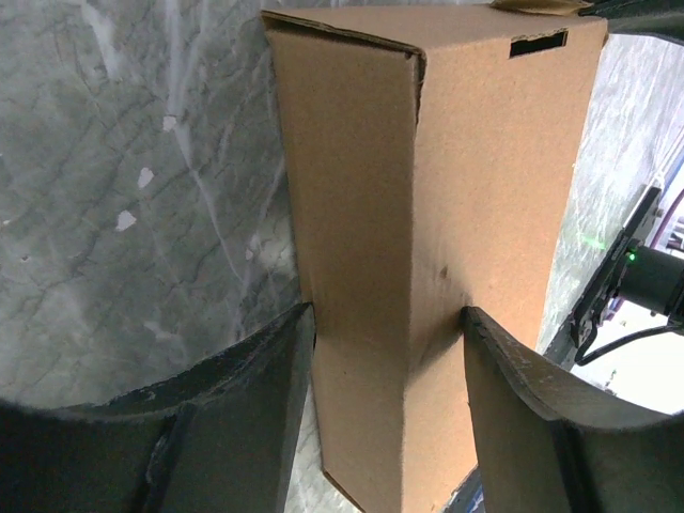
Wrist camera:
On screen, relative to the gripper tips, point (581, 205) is higher.
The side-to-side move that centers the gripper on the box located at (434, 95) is 1cm to the right.
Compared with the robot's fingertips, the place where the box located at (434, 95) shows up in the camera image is higher.
